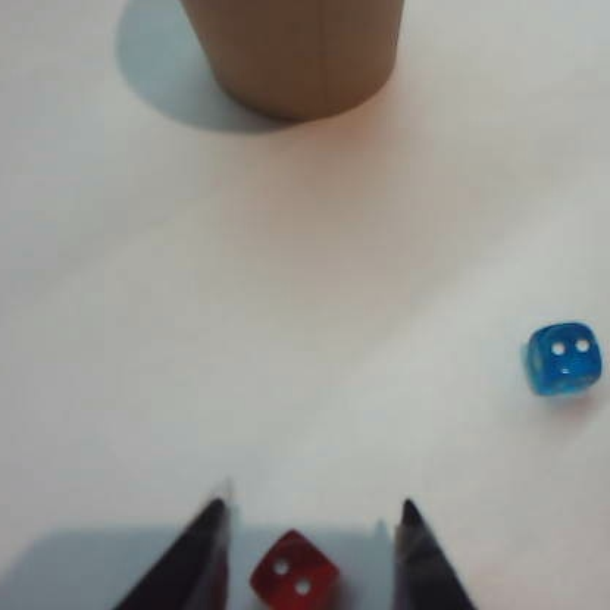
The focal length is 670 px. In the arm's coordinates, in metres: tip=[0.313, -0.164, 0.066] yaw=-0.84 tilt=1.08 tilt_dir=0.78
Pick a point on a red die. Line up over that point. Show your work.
Red die: at (297, 579)
Spot straight below the gripper: (331, 553)
Gap right in the picture ≈ -0.005 m
Gap up in the picture ≈ -0.005 m
Picture right, in the arm's axes = (cos(yaw), sin(yaw)) = (cos(-0.84), sin(-0.84)) = (0.667, -0.745)
Picture up, in the arm's axes = (-sin(yaw), cos(yaw)) = (0.745, 0.667)
Move = gap right · picture right + gap up · picture up = -0.005 · (0.667, -0.745) + (-0.005) · (0.745, 0.667) = (-0.007, 0.000) m
Goal = tip + move = (0.313, -0.164) + (-0.007, 0.000) = (0.306, -0.164) m
Length of the move = √((-0.007)² + 0.000²) = 0.007 m
Lined up already (within 0.02 m)? 0.007 < 0.02, so yes
